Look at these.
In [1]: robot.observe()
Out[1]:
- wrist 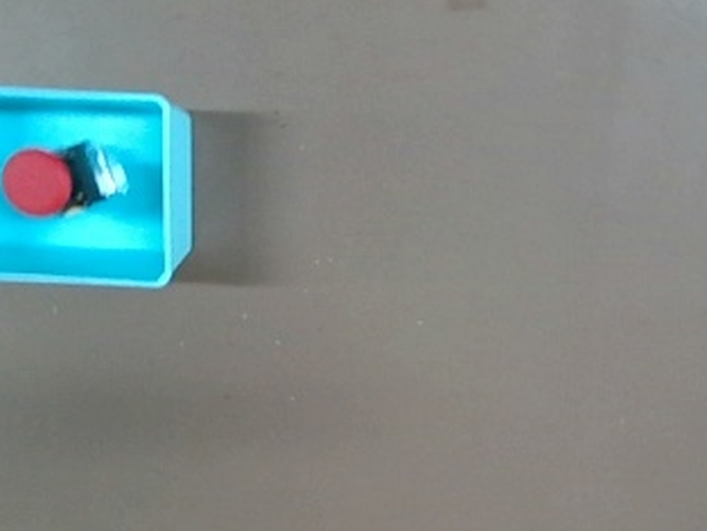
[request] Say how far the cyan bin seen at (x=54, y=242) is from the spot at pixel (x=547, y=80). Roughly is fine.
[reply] About 33 cm.
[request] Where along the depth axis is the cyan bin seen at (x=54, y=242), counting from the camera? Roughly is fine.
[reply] About 59 cm.
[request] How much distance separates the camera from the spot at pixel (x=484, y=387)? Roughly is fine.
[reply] About 58 cm.
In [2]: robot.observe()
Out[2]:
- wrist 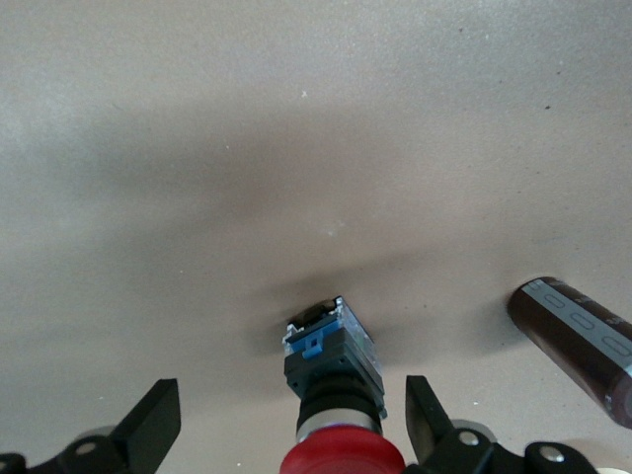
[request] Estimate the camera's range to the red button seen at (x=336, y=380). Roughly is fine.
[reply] About 14 cm.
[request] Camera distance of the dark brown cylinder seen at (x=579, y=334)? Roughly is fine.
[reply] About 14 cm.
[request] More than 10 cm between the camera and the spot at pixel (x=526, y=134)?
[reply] Yes.
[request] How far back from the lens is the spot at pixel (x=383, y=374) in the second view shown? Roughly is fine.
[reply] About 19 cm.
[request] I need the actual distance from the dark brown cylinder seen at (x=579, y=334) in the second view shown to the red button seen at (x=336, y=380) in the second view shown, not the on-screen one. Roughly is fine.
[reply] About 9 cm.
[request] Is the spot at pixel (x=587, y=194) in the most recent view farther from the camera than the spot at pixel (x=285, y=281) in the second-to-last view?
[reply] No.
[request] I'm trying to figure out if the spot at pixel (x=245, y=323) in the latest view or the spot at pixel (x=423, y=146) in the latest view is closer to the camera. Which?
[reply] The spot at pixel (x=423, y=146) in the latest view.
